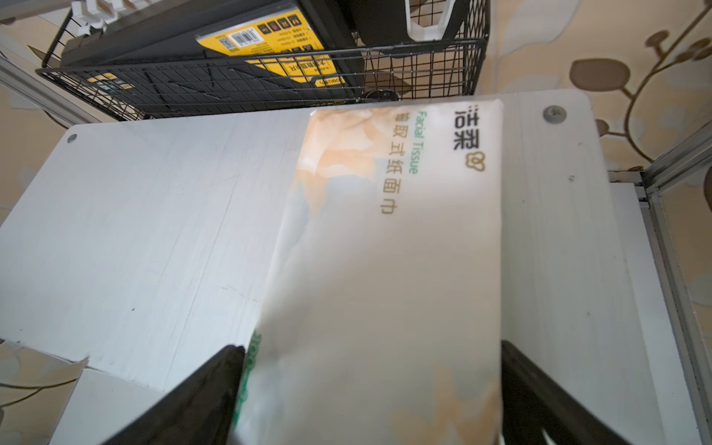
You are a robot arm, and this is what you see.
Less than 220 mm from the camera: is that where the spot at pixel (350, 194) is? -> Yes
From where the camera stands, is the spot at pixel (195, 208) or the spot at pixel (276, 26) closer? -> The spot at pixel (276, 26)
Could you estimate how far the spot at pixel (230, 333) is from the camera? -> Approximately 145 mm
